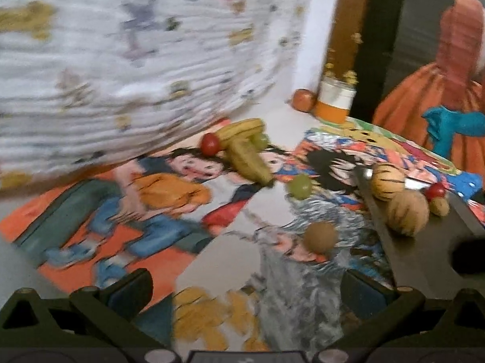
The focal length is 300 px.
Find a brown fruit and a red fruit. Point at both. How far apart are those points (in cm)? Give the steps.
Brown fruit: pixel (320, 235), depth ≈ 23.7 cm
Red fruit: pixel (209, 145), depth ≈ 36.7 cm
Difference across the image ≈ 14.5 cm
Depth difference = 36.7 - 23.7 = 13.0 cm
Distance = √(difference across the image² + depth difference²) = √(14.5² + 13.0²) = 19.5 cm
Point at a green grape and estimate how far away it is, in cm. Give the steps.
Location: (300, 187)
Edges: (291, 195), (310, 179)
Size in the image = √((310 - 291)² + (195 - 179)²) = 25 px
True size ≈ 2.8 cm
Distance = focal length · true size / size in the image = 300 · 2.8 / 25 = 33.6 cm
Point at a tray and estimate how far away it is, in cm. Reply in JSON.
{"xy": [419, 260], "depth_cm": 26.2}
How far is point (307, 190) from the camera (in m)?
0.319
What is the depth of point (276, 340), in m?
0.155
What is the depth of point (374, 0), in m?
0.736
